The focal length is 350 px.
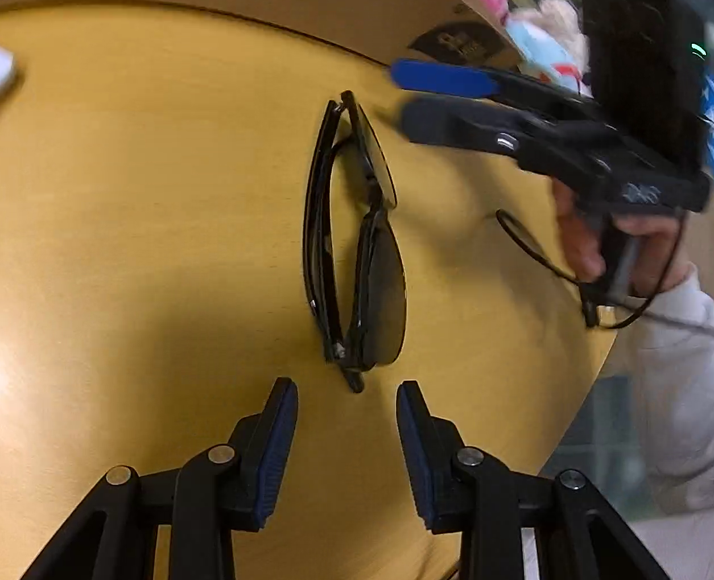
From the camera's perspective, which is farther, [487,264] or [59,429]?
[487,264]

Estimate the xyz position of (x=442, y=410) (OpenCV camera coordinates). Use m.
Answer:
(0.047, 0.066, 0.181)

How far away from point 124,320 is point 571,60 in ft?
2.090

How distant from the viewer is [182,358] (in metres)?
0.105

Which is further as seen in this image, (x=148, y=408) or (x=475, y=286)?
(x=475, y=286)

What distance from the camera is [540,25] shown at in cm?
44.6

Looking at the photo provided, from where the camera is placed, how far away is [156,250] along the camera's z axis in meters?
0.106

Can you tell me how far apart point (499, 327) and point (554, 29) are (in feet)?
1.912

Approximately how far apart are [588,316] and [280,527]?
44.6 centimetres

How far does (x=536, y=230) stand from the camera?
0.334 m

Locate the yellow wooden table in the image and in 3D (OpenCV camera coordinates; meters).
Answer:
(117,243), at (-0.079, -0.016, 0.097)

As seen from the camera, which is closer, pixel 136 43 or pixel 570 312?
pixel 136 43

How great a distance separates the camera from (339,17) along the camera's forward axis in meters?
0.162

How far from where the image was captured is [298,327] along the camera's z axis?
13.6 centimetres

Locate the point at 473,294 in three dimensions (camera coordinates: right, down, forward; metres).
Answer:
(0.076, 0.003, 0.222)

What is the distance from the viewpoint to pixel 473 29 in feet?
0.595

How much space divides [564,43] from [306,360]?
68.8 cm

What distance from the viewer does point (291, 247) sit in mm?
142
